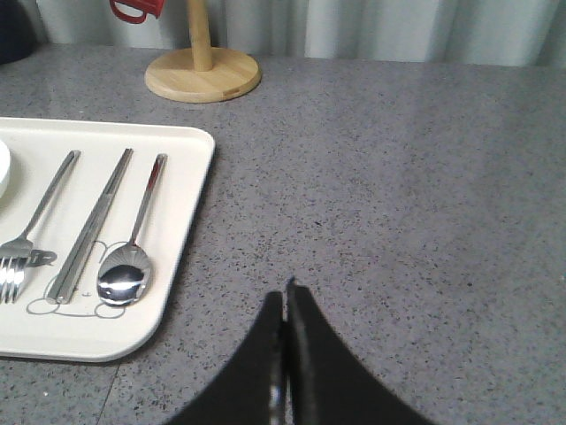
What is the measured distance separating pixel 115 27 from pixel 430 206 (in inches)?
20.85

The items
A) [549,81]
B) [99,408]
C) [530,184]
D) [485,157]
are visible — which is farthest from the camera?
[549,81]

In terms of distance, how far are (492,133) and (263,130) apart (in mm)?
256

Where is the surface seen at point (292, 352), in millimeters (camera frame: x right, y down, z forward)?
(3, 31, 91)

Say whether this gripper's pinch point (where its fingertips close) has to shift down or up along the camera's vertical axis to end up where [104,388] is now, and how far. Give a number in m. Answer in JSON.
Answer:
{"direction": "down", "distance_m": 0.079}

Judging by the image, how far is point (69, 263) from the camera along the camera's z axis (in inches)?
12.94

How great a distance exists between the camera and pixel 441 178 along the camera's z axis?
1.399 feet

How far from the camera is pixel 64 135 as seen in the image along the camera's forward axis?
1.516 feet

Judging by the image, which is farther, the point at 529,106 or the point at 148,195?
the point at 529,106

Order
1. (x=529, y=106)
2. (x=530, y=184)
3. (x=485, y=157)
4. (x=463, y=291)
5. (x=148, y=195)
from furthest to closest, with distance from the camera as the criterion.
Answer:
(x=529, y=106) → (x=485, y=157) → (x=530, y=184) → (x=148, y=195) → (x=463, y=291)

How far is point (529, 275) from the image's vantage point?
0.335 m

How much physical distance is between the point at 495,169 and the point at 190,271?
12.43 inches

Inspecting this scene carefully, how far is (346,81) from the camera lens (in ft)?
1.917

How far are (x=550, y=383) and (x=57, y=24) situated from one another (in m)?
0.727

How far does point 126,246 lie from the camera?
0.330 m

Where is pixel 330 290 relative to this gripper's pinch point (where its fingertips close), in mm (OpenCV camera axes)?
(34, 33, 204)

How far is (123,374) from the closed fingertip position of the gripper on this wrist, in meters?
0.196

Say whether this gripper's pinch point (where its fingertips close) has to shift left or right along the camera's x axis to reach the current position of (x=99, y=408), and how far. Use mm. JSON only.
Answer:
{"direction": "left", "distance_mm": 107}

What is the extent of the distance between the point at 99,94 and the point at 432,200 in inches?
16.05

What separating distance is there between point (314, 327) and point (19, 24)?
686mm

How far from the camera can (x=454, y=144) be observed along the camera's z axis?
0.472 metres

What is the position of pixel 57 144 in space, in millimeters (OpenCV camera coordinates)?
(-229, -59, 450)

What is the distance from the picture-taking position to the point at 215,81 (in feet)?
1.796

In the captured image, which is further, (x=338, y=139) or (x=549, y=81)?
(x=549, y=81)

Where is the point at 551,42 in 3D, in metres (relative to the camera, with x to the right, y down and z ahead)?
(0.382, -0.224, 0.618)

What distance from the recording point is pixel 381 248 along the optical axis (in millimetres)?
353

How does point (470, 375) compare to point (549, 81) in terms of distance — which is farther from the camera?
point (549, 81)
